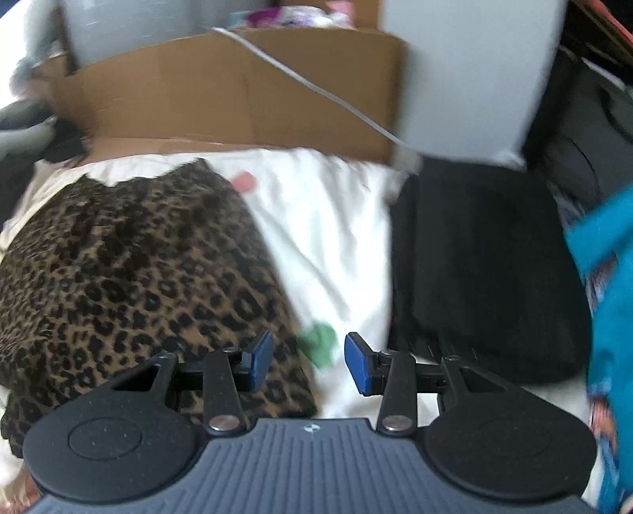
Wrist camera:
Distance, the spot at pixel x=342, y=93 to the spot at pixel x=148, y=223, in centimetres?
29.4 cm.
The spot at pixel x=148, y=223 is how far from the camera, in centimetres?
30.9 cm.
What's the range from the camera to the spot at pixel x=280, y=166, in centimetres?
38.8 cm.
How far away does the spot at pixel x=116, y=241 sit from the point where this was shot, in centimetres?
29.1 cm.
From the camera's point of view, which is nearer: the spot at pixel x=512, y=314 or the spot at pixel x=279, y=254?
The spot at pixel x=512, y=314.
